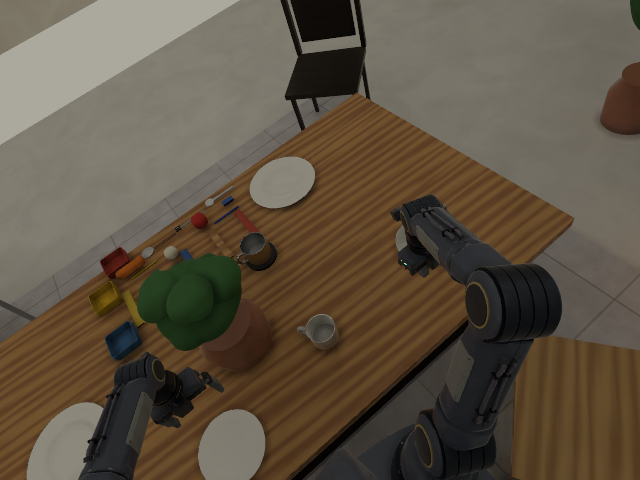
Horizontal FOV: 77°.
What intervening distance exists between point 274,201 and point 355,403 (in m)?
0.82

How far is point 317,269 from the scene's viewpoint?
139.0 centimetres

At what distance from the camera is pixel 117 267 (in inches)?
63.69

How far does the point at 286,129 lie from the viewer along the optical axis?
302.8 centimetres

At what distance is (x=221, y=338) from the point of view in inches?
45.58

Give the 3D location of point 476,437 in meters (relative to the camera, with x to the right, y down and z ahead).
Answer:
(0.241, 0.304, 0.619)

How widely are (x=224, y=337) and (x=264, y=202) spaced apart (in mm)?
627

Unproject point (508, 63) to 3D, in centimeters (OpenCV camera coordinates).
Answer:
(134.3, -125.7, 286.8)

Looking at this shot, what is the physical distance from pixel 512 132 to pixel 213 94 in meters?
2.46

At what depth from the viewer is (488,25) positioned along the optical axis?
3171 millimetres

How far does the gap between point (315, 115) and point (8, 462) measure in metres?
2.59

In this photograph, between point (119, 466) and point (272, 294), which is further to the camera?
point (272, 294)

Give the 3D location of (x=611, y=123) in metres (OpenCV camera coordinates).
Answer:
(1.664, -0.665, 2.299)

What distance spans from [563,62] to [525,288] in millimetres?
2958

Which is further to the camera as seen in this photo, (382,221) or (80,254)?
(80,254)

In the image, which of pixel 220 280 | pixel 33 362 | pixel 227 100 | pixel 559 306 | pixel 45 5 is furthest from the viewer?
pixel 45 5

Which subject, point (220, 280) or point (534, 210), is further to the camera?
point (534, 210)

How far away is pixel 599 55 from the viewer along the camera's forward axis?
2.70 metres

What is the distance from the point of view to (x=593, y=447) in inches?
46.08

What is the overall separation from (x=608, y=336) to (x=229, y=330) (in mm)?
1611

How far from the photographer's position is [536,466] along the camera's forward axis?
117.7cm

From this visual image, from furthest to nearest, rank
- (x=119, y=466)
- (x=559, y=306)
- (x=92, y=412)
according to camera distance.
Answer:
(x=92, y=412) → (x=119, y=466) → (x=559, y=306)

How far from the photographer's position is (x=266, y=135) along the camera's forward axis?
304.5 cm
